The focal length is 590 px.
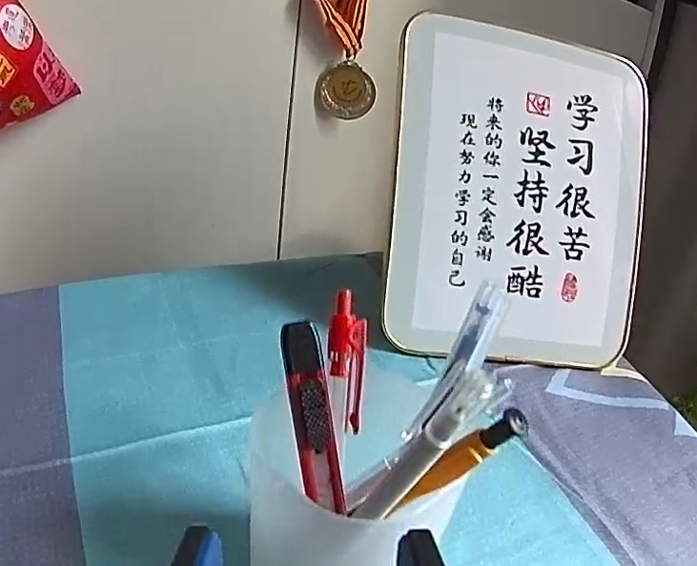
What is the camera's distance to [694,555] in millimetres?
270

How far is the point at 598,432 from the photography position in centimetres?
35.4

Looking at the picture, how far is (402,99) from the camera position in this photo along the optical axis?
1.253 ft

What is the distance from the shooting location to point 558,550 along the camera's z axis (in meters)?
0.265

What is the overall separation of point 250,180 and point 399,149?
0.318m

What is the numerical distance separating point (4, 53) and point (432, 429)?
45.8 centimetres

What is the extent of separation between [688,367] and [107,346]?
0.821 meters

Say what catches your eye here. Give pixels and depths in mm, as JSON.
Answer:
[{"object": "framed calligraphy board", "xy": [515, 195], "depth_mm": 396}, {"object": "red utility knife", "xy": [312, 414], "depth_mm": 195}]

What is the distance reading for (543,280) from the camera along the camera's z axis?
403mm

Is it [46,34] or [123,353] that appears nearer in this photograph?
[123,353]

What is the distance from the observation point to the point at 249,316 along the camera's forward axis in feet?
1.353

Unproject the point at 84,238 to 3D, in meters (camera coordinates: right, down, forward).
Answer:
(-0.296, -0.060, 0.616)

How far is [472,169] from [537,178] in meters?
0.049

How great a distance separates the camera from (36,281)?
61.4 centimetres

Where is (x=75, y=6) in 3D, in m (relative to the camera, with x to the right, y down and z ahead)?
(-0.259, -0.289, 0.492)

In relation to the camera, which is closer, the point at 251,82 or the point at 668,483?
the point at 668,483

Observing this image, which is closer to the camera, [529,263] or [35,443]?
[35,443]

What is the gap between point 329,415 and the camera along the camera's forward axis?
0.650 ft
